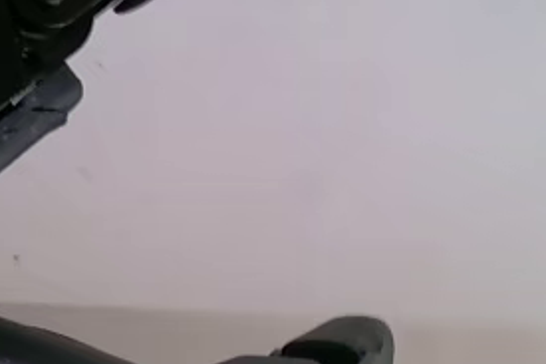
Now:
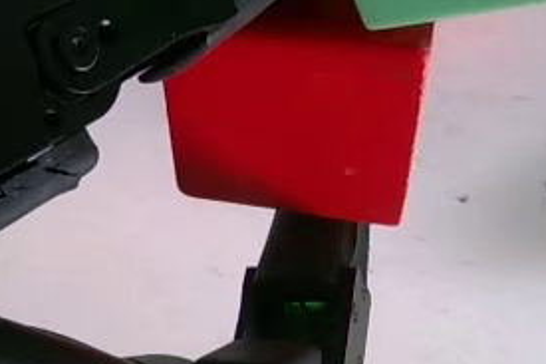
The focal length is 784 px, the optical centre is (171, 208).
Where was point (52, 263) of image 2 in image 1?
[154, 54]
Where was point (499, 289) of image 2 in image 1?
out of view
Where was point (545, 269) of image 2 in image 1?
out of view
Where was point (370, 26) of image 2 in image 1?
out of view
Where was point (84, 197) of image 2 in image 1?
out of view
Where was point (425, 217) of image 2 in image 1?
out of view
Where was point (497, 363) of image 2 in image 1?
out of view
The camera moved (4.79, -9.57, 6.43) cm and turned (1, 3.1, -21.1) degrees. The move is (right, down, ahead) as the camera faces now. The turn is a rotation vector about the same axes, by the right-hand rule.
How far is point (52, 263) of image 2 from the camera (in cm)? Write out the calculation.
In image 1: (154, 54)
Lens distortion: small
Without the rotation = (154, 54) rotated by (-1, -3.1, 21.1) degrees = (167, 64)
Shift in y = 64 - 263 = -199 px
Pixels from centre = 64 - 208 = -144 px
Depth = (focal length × move down - pixels from centre × move ahead) / shift = (784 × (-9.57) - (-144) × 6.43) / (-199) = (-7502.88 - (-925.92)) / (-199) = -6576.96 / (-199) = 33.1 cm
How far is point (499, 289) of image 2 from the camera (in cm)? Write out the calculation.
In image 1: out of view, so can't triangulate
Depth by eye ≈ 25.8 cm
